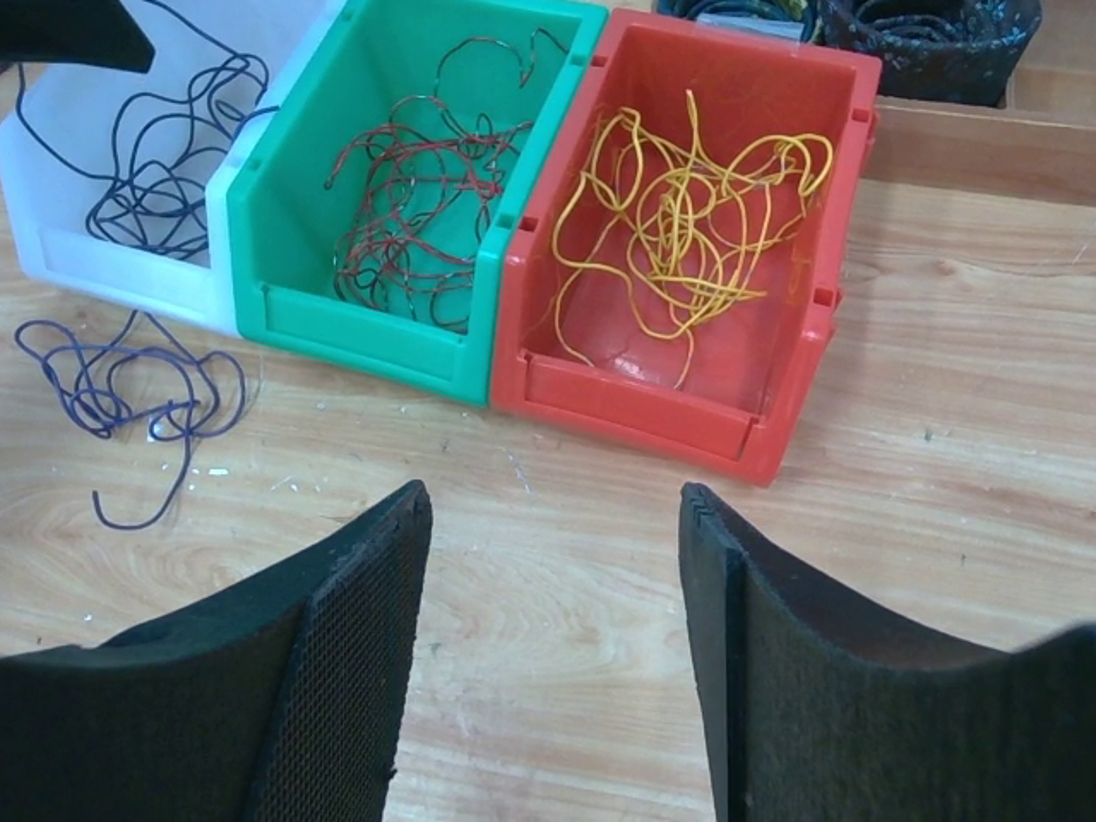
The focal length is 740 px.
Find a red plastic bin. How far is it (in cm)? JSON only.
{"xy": [771, 86], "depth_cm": 32.3}
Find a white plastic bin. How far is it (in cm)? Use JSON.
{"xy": [182, 300], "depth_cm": 33.1}
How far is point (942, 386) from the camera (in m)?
0.330
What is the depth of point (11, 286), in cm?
38.6
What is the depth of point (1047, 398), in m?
0.324
